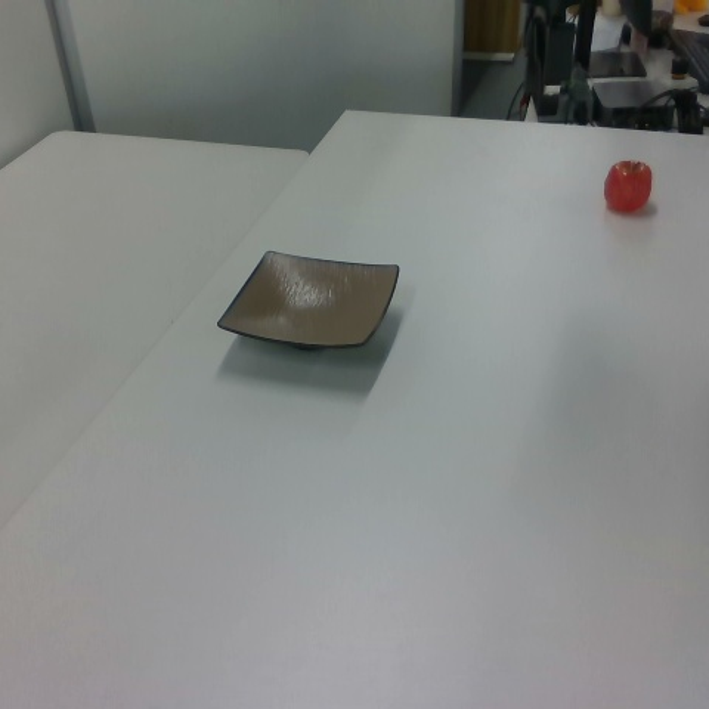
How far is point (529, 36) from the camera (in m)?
1.041
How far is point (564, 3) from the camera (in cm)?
96.6
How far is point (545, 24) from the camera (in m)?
0.983
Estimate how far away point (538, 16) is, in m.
1.018
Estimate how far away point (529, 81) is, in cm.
109.4
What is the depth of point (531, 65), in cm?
108.3
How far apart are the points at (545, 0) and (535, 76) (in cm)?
13.1
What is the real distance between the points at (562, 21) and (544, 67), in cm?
5.0
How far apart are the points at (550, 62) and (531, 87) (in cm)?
13.2
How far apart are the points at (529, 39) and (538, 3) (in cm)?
7.5
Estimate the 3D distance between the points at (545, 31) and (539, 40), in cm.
1.4
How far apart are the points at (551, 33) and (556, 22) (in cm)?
3.4
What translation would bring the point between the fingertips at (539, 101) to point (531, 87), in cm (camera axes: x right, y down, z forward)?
-0.1, -2.6, 3.5
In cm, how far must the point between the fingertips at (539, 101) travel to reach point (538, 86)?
4.4
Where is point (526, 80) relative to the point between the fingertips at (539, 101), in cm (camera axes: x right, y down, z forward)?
-0.8, -3.4, 3.0
